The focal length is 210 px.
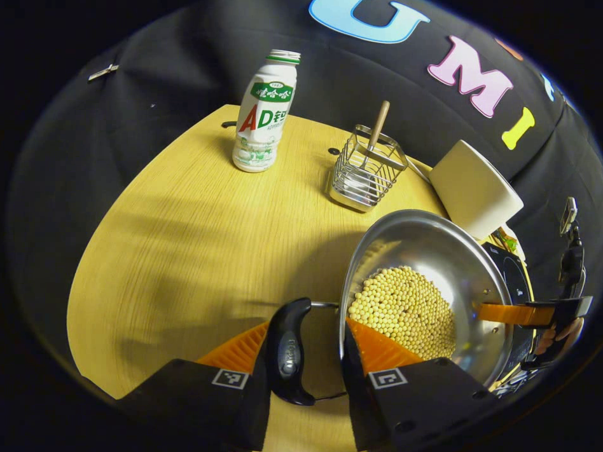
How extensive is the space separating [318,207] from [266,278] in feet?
0.422

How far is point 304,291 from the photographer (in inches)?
7.31

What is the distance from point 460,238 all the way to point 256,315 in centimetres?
25.8

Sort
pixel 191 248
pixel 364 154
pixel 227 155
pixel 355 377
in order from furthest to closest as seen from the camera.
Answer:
pixel 227 155
pixel 364 154
pixel 191 248
pixel 355 377

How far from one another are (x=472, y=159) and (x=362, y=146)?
33.6 cm

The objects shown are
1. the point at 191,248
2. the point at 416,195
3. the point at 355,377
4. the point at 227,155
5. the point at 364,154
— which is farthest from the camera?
the point at 416,195

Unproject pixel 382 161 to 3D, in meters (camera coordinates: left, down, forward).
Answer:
(-0.092, -0.085, 0.210)

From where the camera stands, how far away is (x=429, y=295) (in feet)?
0.679

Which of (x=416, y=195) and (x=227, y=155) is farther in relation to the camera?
(x=416, y=195)

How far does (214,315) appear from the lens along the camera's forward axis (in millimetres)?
144

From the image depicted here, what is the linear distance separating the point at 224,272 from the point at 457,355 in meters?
0.303

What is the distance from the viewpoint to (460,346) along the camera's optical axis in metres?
0.157

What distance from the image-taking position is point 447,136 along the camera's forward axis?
52.4 centimetres

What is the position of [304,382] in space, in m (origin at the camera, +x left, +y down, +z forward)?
(-0.001, 0.152, 0.125)

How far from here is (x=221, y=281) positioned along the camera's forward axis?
6.53 inches

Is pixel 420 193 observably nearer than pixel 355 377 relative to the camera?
No

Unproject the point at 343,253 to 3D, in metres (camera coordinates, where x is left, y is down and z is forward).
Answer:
(-0.048, 0.036, 0.229)

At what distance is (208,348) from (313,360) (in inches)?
3.55

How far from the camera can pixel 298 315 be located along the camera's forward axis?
111mm

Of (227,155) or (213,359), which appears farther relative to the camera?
(227,155)

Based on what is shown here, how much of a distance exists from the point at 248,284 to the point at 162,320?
9.0cm

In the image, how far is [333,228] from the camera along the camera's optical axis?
249mm

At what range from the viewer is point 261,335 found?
0.346 ft
